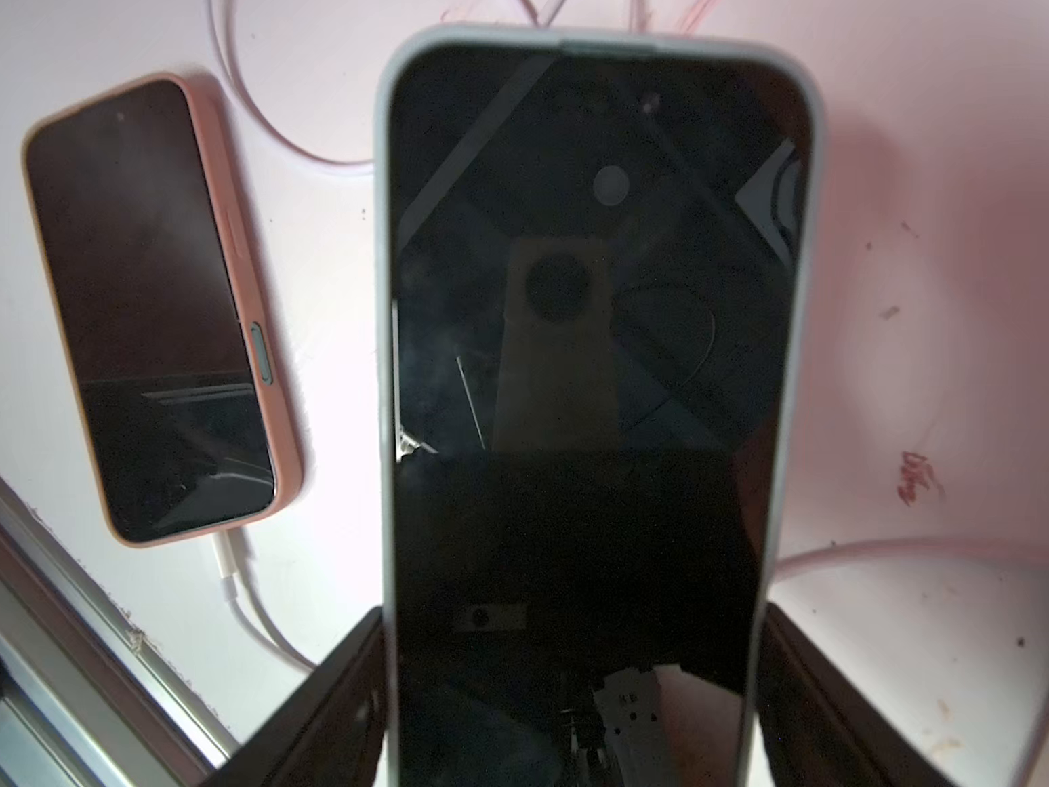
Q1. what is distance of the phone at (165,333) to the camera
Reply in plain English.
A1. The phone at (165,333) sits about 15.9 cm away.

Q2. Could you tell me the width of the phone at (165,333)? Reply in plain English.
A2. About 7.4 cm across.

